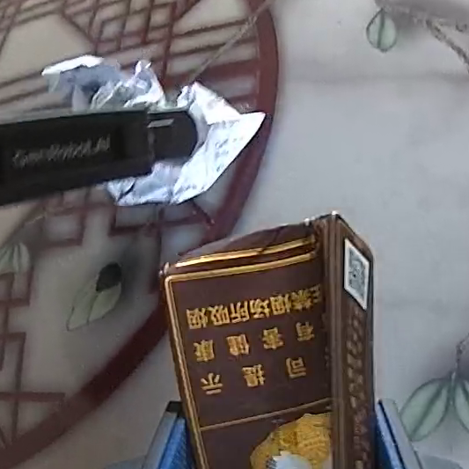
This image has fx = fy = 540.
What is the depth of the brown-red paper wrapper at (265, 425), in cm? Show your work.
True size ~ 3.8 cm
Edges: (189, 427), (372, 424)
Apparent size = sqrt((372 - 189)**2 + (427 - 424)**2) = 183 px
Depth = focal length * true size / apparent size = 540 * 3.8 / 183 = 11.2 cm
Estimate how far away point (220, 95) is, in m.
0.258
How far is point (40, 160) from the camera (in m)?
0.109
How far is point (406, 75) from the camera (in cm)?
23.9
